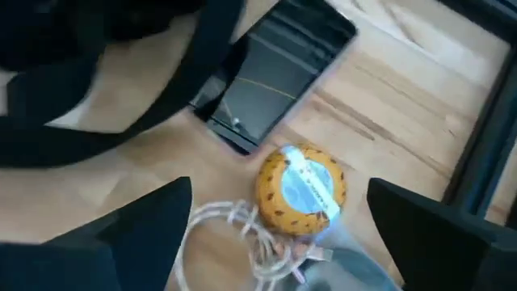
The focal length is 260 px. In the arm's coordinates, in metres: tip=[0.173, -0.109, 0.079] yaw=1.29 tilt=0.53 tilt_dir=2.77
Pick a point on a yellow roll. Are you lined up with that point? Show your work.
Yellow roll: pixel (301, 190)
Where the gripper would land: (270, 190)
Offset right in the picture: about 0.020 m
Offset up in the picture: about 0.000 m
Picture right, in the arm's axes = (cos(yaw), sin(yaw)) = (cos(1.29), sin(1.29)) = (0.277, 0.961)
Picture up, in the arm's axes = (-sin(yaw), cos(yaw)) = (-0.961, 0.277)
Move = offset right * picture right + offset up * picture up = 0.020 * (0.277, 0.961) + 0.000 * (-0.961, 0.277) = (0.006, 0.019) m
New position = tip + move = (0.173, -0.109) + (0.006, 0.019) = (0.179, -0.090) m
Distance to move = sqrt(0.006^2 + 0.019^2) = 0.01992 m
Lined up (within 0.02 m)? 0.01992 < 0.02, so yes
